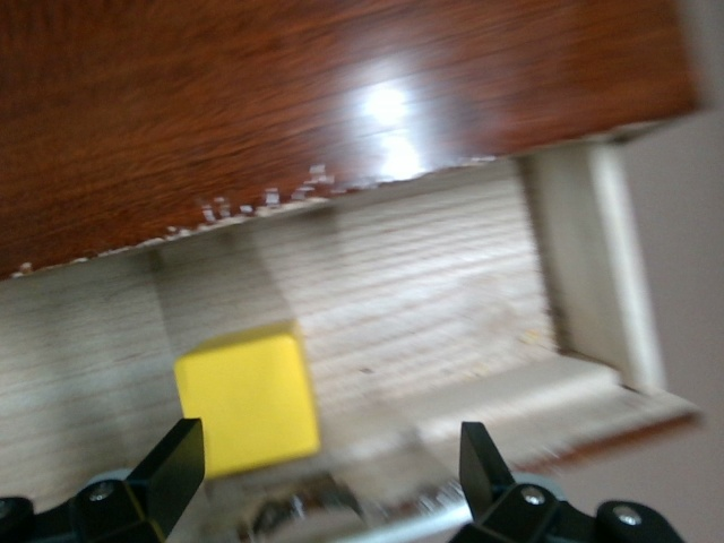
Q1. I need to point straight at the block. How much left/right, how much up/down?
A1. 3.3 centimetres left, then 1.3 centimetres up

